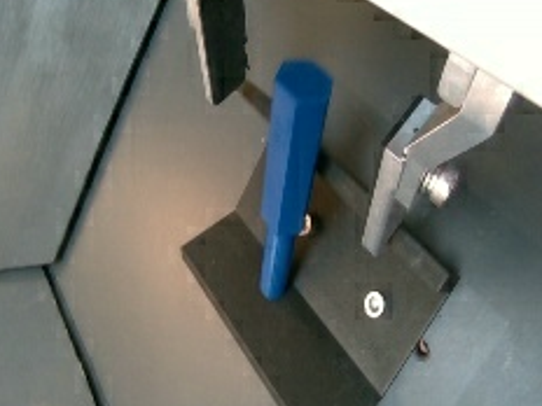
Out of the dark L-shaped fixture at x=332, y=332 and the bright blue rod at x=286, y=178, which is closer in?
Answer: the bright blue rod
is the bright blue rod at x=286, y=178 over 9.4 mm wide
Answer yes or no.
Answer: yes
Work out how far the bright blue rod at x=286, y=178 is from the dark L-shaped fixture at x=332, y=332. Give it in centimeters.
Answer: around 7.9 cm
